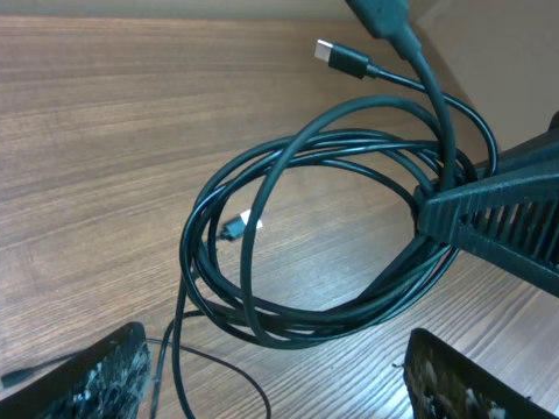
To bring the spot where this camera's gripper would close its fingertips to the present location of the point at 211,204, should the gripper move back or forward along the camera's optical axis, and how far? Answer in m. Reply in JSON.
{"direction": "forward", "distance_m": 0.049}

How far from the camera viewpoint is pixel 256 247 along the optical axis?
1.541 feet

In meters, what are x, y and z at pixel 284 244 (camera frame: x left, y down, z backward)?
(-0.007, 0.046, -0.491)

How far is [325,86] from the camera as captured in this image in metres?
0.661

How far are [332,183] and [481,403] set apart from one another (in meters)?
0.517

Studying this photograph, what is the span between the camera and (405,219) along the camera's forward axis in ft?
2.018

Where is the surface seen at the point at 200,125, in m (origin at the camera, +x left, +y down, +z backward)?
(0.106, -0.113, -0.508)

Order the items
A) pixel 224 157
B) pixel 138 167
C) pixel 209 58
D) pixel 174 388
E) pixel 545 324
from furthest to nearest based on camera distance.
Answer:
1. pixel 545 324
2. pixel 209 58
3. pixel 224 157
4. pixel 138 167
5. pixel 174 388

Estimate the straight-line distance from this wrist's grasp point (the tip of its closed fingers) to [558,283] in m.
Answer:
0.127

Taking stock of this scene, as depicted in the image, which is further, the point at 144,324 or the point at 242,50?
the point at 242,50

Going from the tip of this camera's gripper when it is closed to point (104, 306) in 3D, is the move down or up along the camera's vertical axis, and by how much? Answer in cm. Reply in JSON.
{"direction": "down", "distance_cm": 6.1}

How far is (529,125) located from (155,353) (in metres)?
0.851

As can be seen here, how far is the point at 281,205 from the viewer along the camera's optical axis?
513 millimetres

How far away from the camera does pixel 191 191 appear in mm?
461

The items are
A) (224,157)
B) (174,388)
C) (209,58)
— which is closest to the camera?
(174,388)

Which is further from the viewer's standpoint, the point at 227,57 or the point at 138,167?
the point at 227,57

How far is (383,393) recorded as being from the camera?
0.467 metres

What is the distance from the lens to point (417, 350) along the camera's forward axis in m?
0.091

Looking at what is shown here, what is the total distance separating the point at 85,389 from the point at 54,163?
1.310 feet

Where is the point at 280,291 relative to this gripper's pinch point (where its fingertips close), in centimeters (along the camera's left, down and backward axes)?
(-0.1, 6.6, -36.5)

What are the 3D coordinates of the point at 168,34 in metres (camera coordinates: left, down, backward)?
(0.161, -0.254, -0.547)

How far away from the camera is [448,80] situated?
87.2 cm

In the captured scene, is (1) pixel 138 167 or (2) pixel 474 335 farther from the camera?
(2) pixel 474 335

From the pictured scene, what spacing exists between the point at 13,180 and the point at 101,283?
13.6cm

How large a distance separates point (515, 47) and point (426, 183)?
82.7 centimetres

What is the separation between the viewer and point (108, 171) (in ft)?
1.394

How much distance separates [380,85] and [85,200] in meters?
0.577
